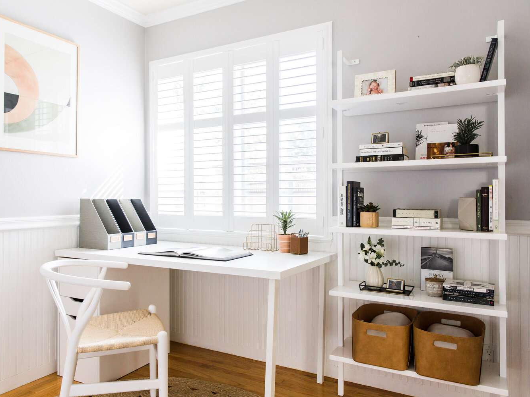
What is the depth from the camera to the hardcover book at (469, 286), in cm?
184.9
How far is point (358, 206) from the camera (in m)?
2.084
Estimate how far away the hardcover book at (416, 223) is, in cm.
191.1
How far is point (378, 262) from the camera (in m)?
2.121
